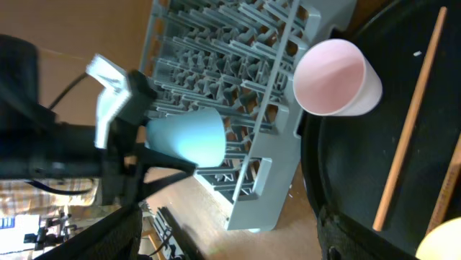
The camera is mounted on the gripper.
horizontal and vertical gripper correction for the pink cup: Right: 11.9 cm; up: 1.1 cm
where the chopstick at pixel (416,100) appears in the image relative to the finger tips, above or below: Above
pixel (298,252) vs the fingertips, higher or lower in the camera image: Lower
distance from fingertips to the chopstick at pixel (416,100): 25.5 cm
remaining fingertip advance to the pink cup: 18.7 cm
